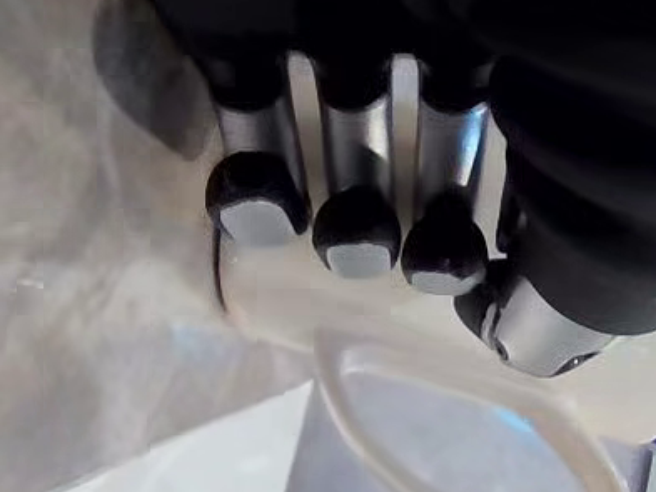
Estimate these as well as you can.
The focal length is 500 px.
Work out how far the point at (625, 421) is from the camera's viewpoint. Answer in inches. ~4.2 inches
Work out how far the point at (82, 110) is from the camera's viewpoint. Answer in inches. ~3.8 inches
Work out how far the point at (483, 334) is from the camera's viewpoint. Answer in inches. ~4.1 inches
Work out how far the point at (237, 35) is from the camera's viewpoint. Answer in inches. ~3.4 inches
